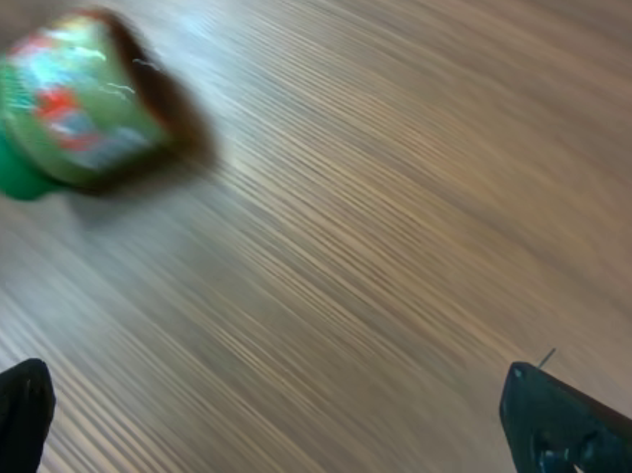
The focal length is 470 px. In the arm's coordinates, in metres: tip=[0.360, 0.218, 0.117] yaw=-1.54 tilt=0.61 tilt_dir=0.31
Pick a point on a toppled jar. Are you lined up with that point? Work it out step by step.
Toppled jar: pixel (53, 121)
Spot straight below the gripper: (329, 329)
Error right in the image ≈ -0.111 m
Error up in the image ≈ 0.087 m
Image right, in the arm's axes = (cos(yaw), sin(yaw)) = (cos(-1.54), sin(-1.54)) = (0.031, -1.000)
Image up, in the arm's axes = (-sin(yaw), cos(yaw)) = (1.000, 0.031)
Move = error right × image right + error up × image up = -0.111 × (0.031, -1.000) + 0.087 × (1.000, 0.031) = (0.084, 0.114) m
Goal = tip + move = (0.360, 0.218) + (0.084, 0.114) = (0.444, 0.332) m
Length of the move = √(0.084² + 0.114²) = 0.142 m
Lined up (within 0.02 m)? 0.142 ≥ 0.02, so no
